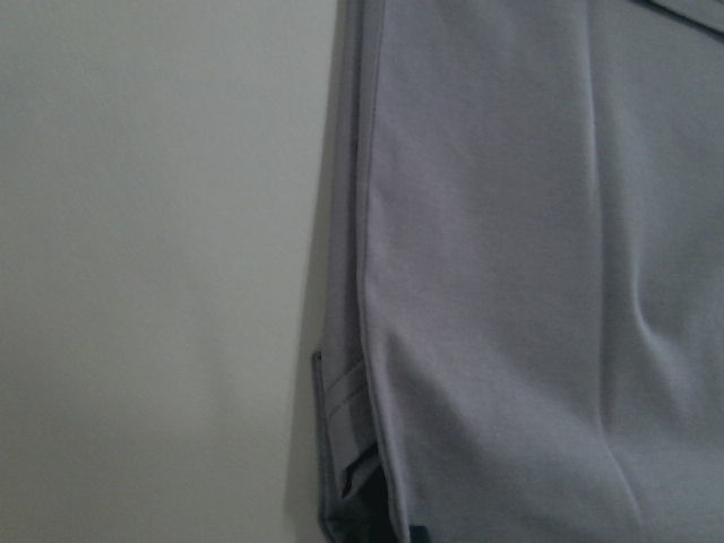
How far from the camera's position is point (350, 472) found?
172 millimetres

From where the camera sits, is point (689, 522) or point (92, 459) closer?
point (92, 459)

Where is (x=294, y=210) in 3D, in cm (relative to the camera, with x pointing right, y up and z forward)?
(-2.4, 2.2, 18.4)

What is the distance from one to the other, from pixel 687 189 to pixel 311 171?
0.563 feet

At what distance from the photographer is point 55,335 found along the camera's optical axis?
15.6 centimetres

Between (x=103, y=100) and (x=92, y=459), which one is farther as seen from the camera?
(x=103, y=100)

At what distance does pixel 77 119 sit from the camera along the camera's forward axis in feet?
0.558

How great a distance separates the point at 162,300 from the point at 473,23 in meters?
0.168

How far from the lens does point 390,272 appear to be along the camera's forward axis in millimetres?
188

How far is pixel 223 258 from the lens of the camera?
174 millimetres

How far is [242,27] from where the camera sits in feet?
0.629

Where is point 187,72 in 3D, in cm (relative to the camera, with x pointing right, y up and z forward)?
(-6.1, 7.0, 18.3)

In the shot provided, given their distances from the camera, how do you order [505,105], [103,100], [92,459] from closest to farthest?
[92,459] < [103,100] < [505,105]

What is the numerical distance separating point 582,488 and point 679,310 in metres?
0.089

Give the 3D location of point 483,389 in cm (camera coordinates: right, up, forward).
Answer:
(4.3, -4.1, 18.7)

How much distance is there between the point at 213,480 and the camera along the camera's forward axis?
0.525 feet

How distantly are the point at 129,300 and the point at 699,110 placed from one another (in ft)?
0.866

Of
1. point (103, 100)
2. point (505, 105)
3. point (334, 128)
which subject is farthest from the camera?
point (505, 105)

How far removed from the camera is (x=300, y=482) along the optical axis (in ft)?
0.549

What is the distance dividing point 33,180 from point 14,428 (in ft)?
0.243

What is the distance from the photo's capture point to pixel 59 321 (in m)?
0.157

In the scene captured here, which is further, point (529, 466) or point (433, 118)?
point (433, 118)

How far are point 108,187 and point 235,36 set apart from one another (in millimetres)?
72
